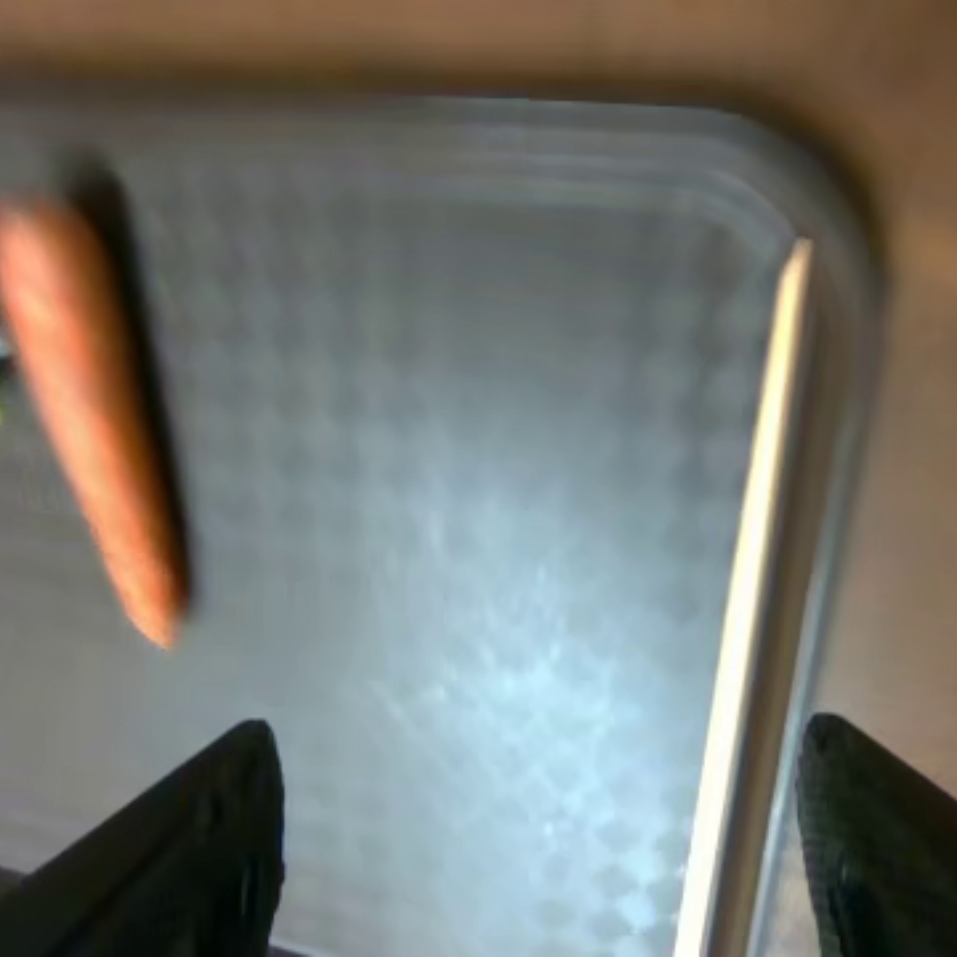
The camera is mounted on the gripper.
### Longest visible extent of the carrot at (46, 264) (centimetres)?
13.7 cm

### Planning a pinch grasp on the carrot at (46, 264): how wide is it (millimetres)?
27 mm

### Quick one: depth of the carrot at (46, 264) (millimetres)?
226 mm

